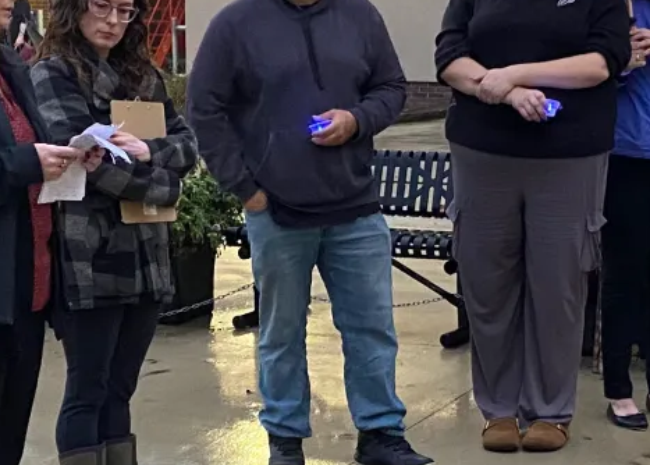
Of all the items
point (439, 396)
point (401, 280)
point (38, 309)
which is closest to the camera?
point (38, 309)

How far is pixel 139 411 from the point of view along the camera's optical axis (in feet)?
19.0

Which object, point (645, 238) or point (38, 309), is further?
point (645, 238)

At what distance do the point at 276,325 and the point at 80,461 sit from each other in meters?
0.90

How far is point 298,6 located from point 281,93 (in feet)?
1.01

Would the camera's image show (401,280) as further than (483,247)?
Yes

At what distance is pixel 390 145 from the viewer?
14425 mm

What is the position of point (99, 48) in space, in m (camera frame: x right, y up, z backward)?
(-0.62, 0.51, -4.11)

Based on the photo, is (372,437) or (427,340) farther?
(427,340)

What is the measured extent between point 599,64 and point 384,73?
71 cm

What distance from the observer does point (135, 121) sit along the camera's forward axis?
13.3ft

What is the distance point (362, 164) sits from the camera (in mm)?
4753

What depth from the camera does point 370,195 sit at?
4.82 m

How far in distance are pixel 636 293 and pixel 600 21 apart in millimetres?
1106

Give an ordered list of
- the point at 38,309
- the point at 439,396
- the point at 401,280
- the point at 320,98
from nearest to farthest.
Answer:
the point at 38,309 < the point at 320,98 < the point at 439,396 < the point at 401,280

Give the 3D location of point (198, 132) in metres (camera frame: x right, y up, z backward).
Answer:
(-0.40, 0.31, -4.69)

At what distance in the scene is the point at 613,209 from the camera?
5230mm

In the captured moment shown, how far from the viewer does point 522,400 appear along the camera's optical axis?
521 cm

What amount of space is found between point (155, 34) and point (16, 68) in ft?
80.0

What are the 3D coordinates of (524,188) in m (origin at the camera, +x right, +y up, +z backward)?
(0.67, 0.15, -4.93)

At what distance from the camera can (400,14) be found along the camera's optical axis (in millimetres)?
18027

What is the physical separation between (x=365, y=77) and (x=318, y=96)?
199mm

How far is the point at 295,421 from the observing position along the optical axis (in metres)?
4.92
